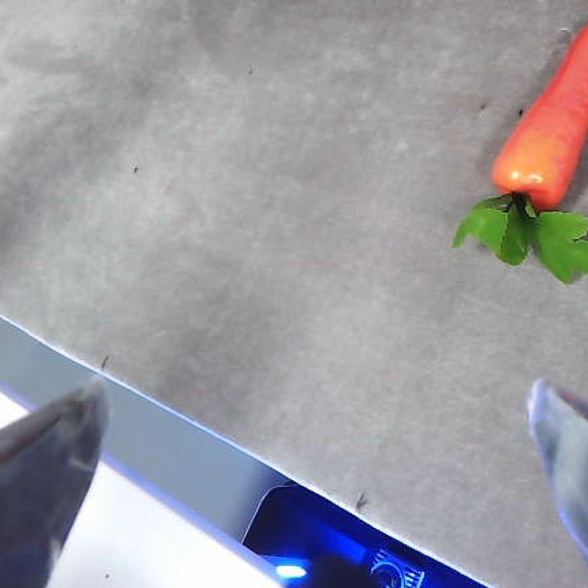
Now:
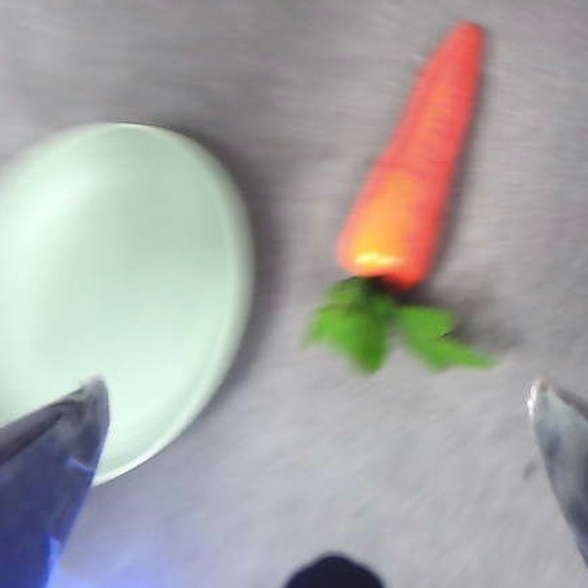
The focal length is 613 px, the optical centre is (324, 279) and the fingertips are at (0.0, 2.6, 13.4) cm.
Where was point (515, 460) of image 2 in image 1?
out of view
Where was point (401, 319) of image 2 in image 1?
[544, 227]
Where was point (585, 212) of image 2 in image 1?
out of view
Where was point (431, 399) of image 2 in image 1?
[560, 303]
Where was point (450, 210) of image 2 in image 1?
out of view
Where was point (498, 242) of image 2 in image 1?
out of view
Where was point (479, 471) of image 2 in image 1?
out of view
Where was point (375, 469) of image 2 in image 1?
[503, 357]
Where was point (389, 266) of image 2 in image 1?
[535, 184]
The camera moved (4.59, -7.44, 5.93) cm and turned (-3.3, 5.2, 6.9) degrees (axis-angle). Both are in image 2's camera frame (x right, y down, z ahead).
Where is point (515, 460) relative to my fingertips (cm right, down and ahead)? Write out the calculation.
Match in image 1: out of view, so can't triangulate
Depth by eye ~ 26.7 cm
Right of the camera = (x - centre x) * depth / focal length = (515 - 324) * 26.7 / 613 = 8.3 cm
Down from the camera = (y - centre y) * depth / focal length = (460 - 279) * 26.7 / 613 = 7.9 cm
From the fingertips = (right, down, depth) - fingertips = (8.3, 7.9, 26.7) - (0.0, 2.6, 13.4) = (8.3, 5.3, 13.3) cm
Between the fingers? no
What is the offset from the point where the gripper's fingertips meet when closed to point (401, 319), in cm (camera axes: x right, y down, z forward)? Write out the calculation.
Match in image 1: (544, 227)
Lens distortion: small
With the camera's turn undone = (544, 227) rotated by (3.3, -5.2, -6.9) degrees = (475, 171)
Parallax in y = 171 - 319 = -148 px
Pixels from centre = 171 - 279 = -108 px
Depth = (focal length * move down - pixels from centre * move ahead) / parallax = (613 * (-7.44) - (-108) * 5.93) / (-148) = (-4560.72 - (-640.44)) / (-148) = -3920.28 / (-148) = 26.5 cm
Right of the camera = (x - centre x) * depth / focal length = (401 - 324) * 26.5 / 613 = 3.3 cm
Down from the camera = (y - centre y) * depth / focal length = (319 - 279) * 26.5 / 613 = 1.7 cm
From the fingertips = (right, down, depth) - fingertips = (3.3, 1.7, 26.5) - (0.0, 2.6, 13.4) = (3.3, -0.9, 13.1) cm
Between the fingers? no
